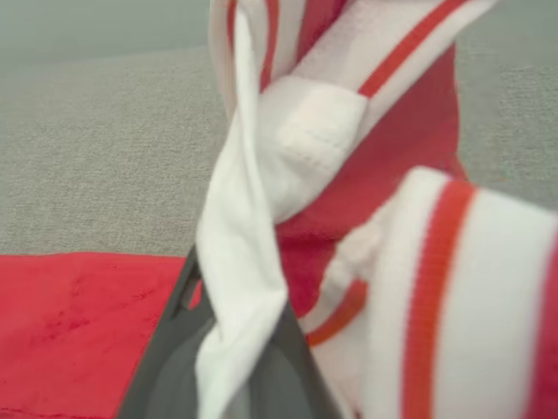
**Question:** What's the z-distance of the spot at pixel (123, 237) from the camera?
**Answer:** 24.5 cm

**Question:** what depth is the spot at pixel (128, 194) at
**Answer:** 26.7 cm

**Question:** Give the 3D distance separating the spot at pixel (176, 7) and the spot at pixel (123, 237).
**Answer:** 49.6 cm

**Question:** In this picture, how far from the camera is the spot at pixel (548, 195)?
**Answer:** 23.4 cm

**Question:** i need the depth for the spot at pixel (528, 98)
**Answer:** 28.3 cm

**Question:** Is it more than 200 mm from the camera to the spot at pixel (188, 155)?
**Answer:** Yes

